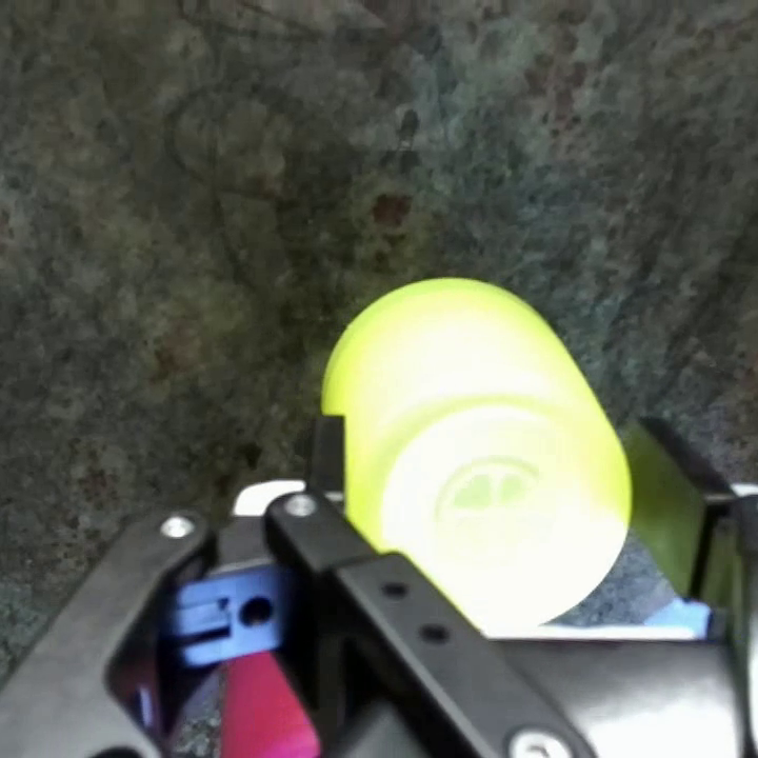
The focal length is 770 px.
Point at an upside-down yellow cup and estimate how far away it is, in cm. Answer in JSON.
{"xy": [499, 516], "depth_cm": 15.3}
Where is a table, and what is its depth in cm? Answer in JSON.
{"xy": [84, 316], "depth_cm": 23.0}
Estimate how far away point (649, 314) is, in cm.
22.8
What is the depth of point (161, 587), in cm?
10.2
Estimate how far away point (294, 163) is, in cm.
21.8
